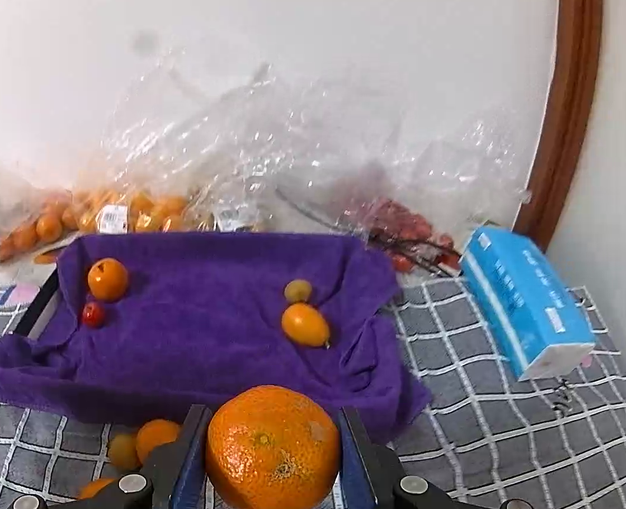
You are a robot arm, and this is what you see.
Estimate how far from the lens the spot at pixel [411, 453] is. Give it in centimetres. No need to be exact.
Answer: Approximately 22cm.
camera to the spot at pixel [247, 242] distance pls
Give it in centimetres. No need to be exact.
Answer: Roughly 38cm from the viewpoint.
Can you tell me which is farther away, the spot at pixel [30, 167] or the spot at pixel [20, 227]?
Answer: That's the spot at pixel [30, 167].
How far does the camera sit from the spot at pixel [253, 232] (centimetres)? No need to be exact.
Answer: I'd say 38cm.
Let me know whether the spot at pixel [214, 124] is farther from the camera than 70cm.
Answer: no
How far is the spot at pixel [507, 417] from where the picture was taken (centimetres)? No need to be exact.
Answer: The spot at pixel [507, 417] sits about 24cm away.
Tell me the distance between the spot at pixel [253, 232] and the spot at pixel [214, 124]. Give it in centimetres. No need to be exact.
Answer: 15cm or so.
